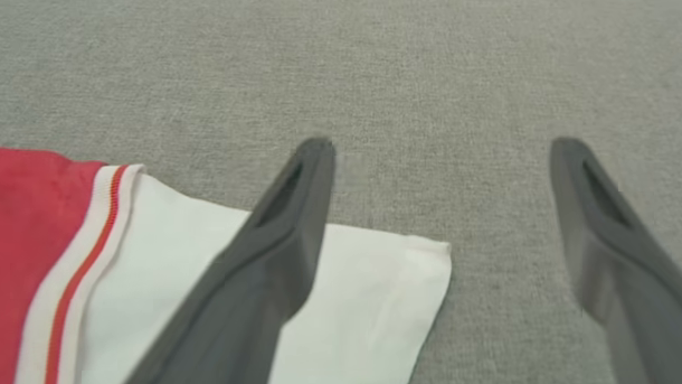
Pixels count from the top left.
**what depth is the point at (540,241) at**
8.0 in

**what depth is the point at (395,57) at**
11.5 in

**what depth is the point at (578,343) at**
6.9 in

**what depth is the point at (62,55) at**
11.8 in

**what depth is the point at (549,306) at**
7.3 in

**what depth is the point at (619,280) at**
2.9 in

